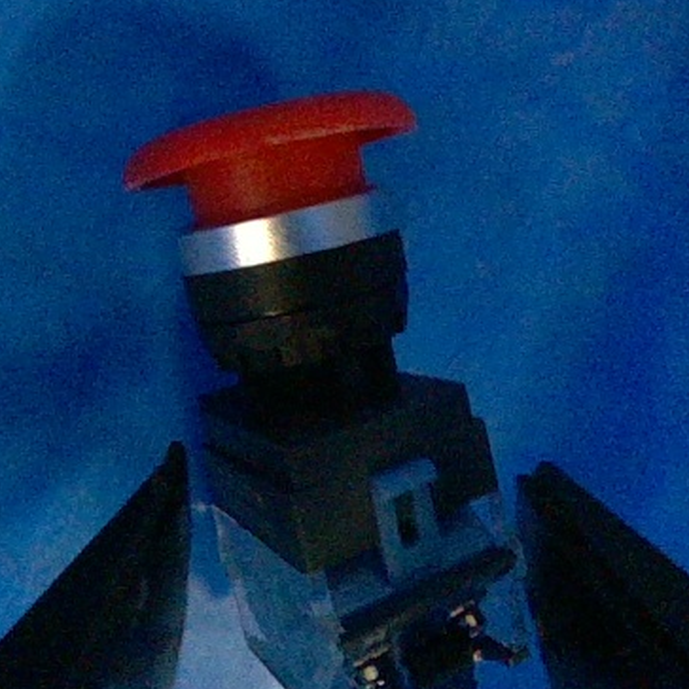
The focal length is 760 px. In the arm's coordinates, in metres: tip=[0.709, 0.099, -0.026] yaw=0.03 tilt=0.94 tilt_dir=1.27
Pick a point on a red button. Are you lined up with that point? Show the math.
Red button: at (273, 159)
Spot straight below the gripper: (348, 487)
Gap right in the image ≈ -0.019 m
Gap up in the image ≈ 0.036 m
Image right, in the arm's axes = (cos(yaw), sin(yaw)) = (cos(0.03), sin(0.03)) = (1.000, 0.030)
Image up, in the arm's axes = (-sin(yaw), cos(yaw)) = (-0.030, 1.000)
Move = gap right * image right + gap up * image up = -0.019 * (1.000, 0.030) + 0.036 * (-0.030, 1.000) = (-0.020, 0.035) m
New position = tip + move = (0.709, 0.099) + (-0.020, 0.035) = (0.689, 0.134) m
Length of the move = sqrt((-0.020)^2 + 0.035^2) = 0.040 m
Lined up (within 0.02 m)? 0.040 >= 0.02, so no
